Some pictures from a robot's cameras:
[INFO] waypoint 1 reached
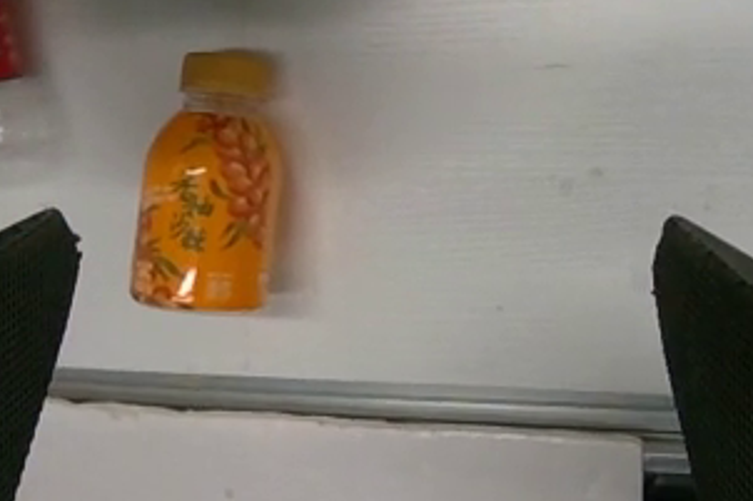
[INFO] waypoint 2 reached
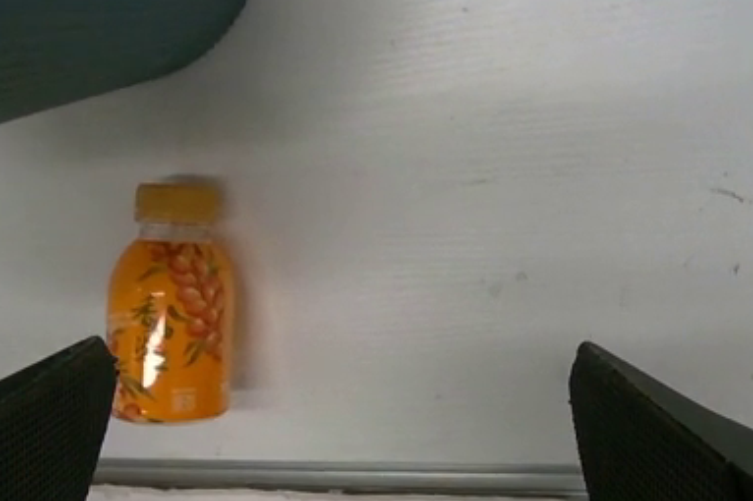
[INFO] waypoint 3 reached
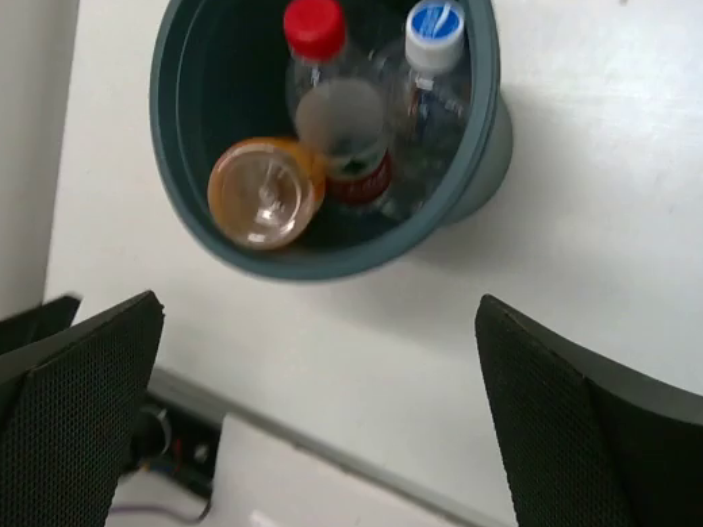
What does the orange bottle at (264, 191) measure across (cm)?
A gripper closing on the orange bottle at (264, 191) needs an opening of about 7 cm.
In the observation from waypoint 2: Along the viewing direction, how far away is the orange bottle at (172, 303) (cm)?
The camera sees the orange bottle at (172, 303) at a depth of 37 cm.
